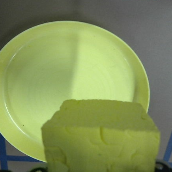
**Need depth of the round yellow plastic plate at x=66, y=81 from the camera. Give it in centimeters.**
26 cm

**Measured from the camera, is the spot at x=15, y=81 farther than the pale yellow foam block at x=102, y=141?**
yes

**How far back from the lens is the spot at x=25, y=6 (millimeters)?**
218 mm

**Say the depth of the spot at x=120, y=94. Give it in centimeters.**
26 cm

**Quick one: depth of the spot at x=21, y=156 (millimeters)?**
311 mm

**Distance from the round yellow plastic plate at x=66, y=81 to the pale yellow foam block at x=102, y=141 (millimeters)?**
170 mm

